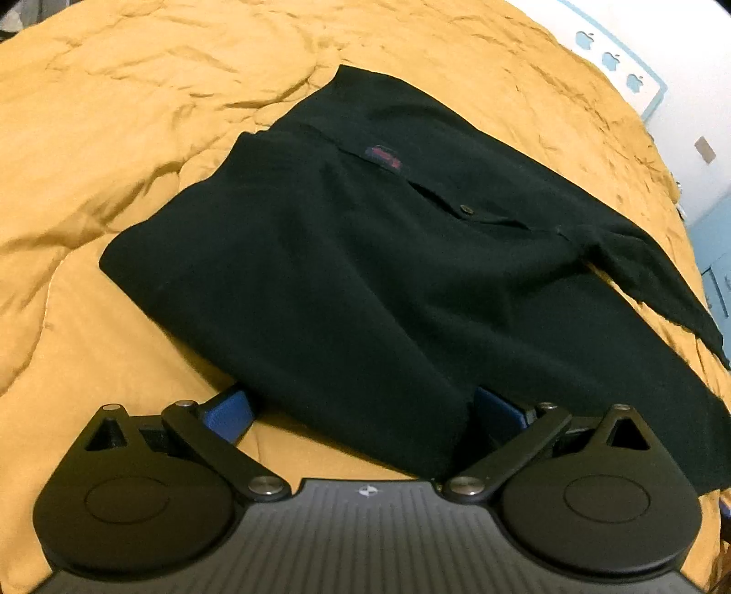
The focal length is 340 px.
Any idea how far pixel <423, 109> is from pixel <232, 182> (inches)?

The distance is about 10.0 inches.

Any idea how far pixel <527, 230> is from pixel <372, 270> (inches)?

The distance is about 6.6 inches.

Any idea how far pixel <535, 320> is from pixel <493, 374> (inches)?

The distance is about 3.0 inches.

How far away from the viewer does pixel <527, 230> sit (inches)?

It's about 10.9 inches away.

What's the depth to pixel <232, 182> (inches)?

It's 8.0 inches away.

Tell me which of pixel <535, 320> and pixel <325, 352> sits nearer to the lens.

Pixel <325, 352>, by the look of it.

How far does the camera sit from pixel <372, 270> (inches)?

The depth is 7.9 inches.

